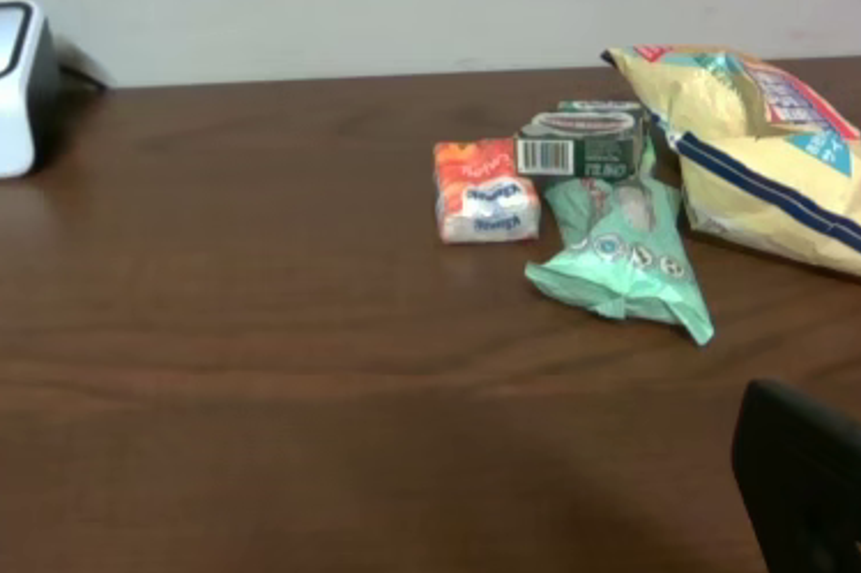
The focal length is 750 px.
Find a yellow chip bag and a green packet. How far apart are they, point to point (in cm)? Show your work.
Yellow chip bag: at (790, 187), depth ~ 34.6 cm
Green packet: at (618, 272), depth ~ 33.7 cm
Gap across the image ~ 9.3 cm
Depth gap = 34.6 - 33.7 = 0.9 cm
Total distance = sqrt(gap across the image**2 + depth gap**2) = sqrt(9.3**2 + 0.9**2) = 9.3 cm
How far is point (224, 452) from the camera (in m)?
0.302
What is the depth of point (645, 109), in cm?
47.2
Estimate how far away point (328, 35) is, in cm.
59.2
